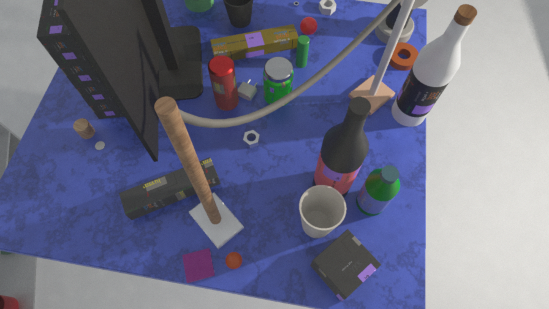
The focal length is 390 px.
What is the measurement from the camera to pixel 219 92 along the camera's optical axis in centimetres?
82.3

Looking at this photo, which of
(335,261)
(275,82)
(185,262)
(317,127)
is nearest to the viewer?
(335,261)

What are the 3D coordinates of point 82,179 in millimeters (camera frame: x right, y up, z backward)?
(-400, -53, -815)

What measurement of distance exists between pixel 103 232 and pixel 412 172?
639 millimetres

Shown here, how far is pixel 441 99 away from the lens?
1.94 meters

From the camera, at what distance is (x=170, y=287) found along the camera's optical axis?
1.55m

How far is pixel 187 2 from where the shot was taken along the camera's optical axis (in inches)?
39.43

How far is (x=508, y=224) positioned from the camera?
166.6 cm

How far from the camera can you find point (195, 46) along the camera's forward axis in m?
0.96

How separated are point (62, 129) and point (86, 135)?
0.07 m

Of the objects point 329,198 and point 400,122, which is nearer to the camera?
point 329,198

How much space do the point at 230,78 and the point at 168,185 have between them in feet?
0.81

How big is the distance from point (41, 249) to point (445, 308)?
55.49 inches

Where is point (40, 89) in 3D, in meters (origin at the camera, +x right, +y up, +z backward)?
(-1.168, 0.322, -1.951)

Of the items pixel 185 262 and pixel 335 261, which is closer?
pixel 335 261

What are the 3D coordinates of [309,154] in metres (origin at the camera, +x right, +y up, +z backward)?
(0.076, 0.001, -0.845)

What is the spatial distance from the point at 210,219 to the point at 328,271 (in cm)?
23.5

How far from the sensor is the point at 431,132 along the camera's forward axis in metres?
1.86

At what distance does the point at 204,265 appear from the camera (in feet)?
2.41

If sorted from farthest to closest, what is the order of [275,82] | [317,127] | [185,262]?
1. [317,127]
2. [275,82]
3. [185,262]

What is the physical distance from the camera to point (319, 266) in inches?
27.07

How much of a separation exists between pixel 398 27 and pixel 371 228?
383 mm

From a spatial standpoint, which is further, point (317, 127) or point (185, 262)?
point (317, 127)
